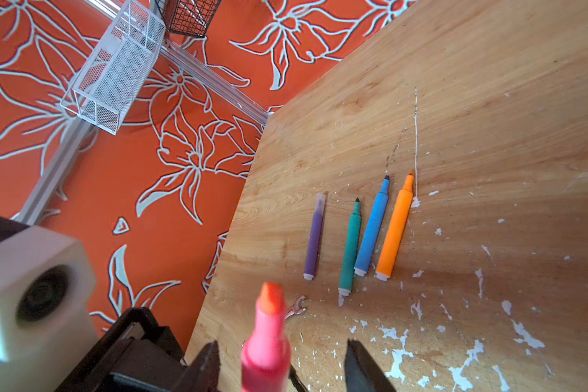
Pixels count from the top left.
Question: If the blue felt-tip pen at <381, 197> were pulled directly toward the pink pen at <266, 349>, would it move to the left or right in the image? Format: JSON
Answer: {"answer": "left"}

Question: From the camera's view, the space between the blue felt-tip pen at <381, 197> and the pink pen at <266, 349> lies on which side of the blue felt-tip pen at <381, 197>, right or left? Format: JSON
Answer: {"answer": "left"}

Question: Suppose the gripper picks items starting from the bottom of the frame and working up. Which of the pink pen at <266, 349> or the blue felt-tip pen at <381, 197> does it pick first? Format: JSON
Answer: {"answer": "the pink pen"}

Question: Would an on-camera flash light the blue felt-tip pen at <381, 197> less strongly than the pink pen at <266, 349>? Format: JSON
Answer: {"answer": "yes"}

